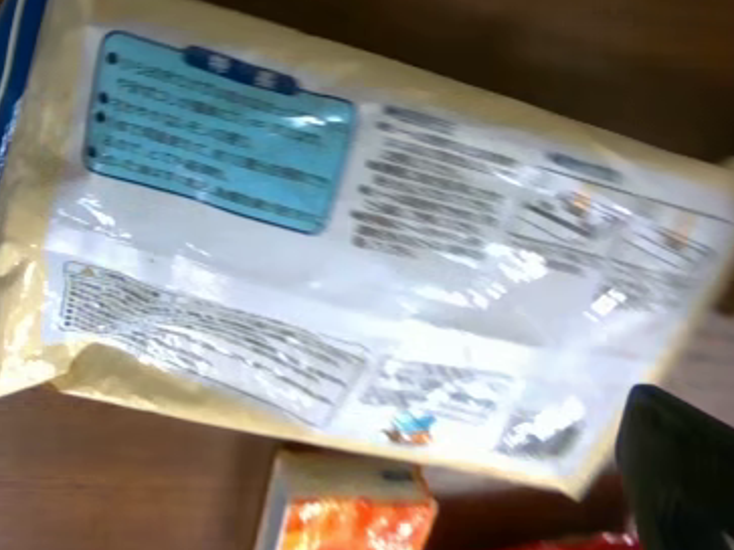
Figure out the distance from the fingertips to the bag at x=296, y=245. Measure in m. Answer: 0.071
